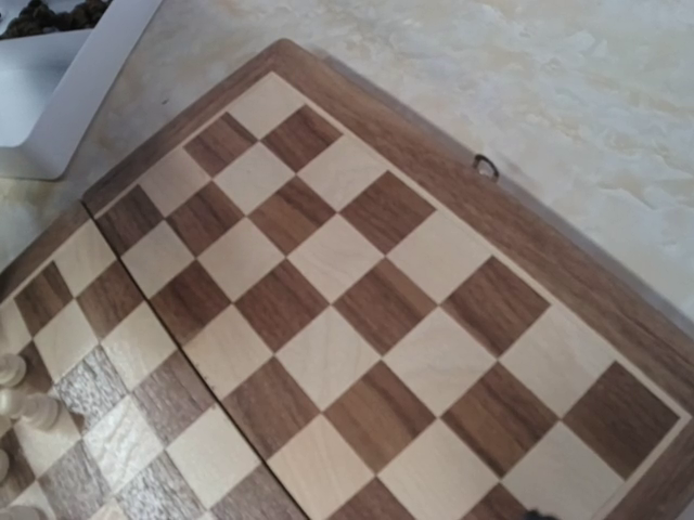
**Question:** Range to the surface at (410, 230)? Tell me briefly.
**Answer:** It's about 23 centimetres away.

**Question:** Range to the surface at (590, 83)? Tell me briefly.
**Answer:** It's about 27 centimetres away.

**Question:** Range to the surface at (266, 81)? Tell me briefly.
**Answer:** It's about 28 centimetres away.

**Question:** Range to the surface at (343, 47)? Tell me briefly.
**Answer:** It's about 32 centimetres away.

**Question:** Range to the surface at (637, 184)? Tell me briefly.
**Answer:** It's about 24 centimetres away.

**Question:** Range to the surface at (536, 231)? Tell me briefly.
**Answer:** It's about 21 centimetres away.

